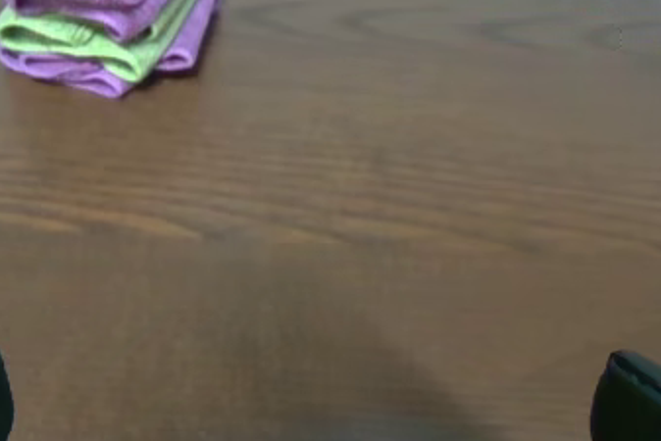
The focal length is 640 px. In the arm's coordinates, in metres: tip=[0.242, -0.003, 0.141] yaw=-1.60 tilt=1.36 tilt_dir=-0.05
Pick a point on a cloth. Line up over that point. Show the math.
Cloth: at (42, 32)
Where the gripper would land: below the picture
Error right in the picture ≈ -0.152 m
Error up in the picture ≈ 0.307 m
Picture right, in the arm's axes = (cos(yaw), sin(yaw)) = (cos(-1.60), sin(-1.60)) = (-0.029, -1.000)
Picture up, in the arm's axes = (-sin(yaw), cos(yaw)) = (1.000, -0.029)
Move = error right · picture right + error up · picture up = -0.152 · (-0.029, -1.000) + 0.307 · (1.000, -0.029) = (0.311, 0.143) m
New position = tip + move = (0.242, -0.003) + (0.311, 0.143) = (0.553, 0.140) m
Distance to move = √(0.311² + 0.143²) = 0.342 m
Already lined up (within 0.02 m)? 0.342 ≥ 0.02, so no
